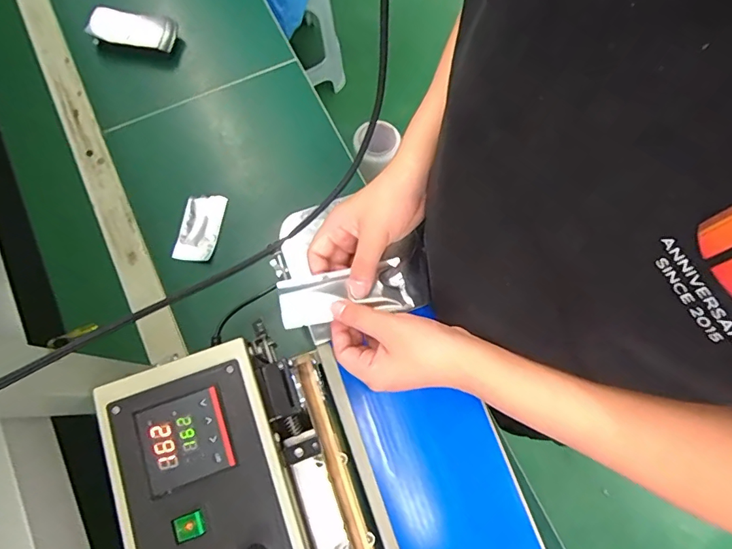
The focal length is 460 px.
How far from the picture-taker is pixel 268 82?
79.3cm

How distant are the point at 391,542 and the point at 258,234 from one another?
47.3 cm

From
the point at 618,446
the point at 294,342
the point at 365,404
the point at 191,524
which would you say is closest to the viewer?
the point at 618,446

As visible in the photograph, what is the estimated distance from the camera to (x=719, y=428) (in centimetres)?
28.9

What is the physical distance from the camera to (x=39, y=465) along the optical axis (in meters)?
0.397

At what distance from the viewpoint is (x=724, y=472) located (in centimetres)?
28.5

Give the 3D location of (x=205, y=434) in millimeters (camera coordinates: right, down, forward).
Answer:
(-131, 131, 379)

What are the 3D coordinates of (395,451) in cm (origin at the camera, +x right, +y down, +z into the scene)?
(3.2, 19.6, 51.2)

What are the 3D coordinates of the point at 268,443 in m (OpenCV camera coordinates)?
(-0.080, 0.140, 0.384)

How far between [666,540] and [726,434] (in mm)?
1259

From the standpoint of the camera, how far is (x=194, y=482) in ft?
1.212

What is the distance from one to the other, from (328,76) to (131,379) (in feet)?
4.493

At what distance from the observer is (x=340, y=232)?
45.5 cm

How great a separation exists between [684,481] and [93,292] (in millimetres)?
1137

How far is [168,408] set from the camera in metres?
0.383

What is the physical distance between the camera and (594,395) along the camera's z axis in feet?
1.074

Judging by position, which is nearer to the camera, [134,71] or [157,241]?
[157,241]

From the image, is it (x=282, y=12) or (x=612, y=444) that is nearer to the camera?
(x=612, y=444)

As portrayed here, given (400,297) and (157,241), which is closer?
(400,297)

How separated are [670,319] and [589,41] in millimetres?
132

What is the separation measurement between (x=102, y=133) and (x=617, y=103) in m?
0.762

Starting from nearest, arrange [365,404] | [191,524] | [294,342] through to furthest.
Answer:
[191,524] → [365,404] → [294,342]

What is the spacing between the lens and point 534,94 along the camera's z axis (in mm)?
257
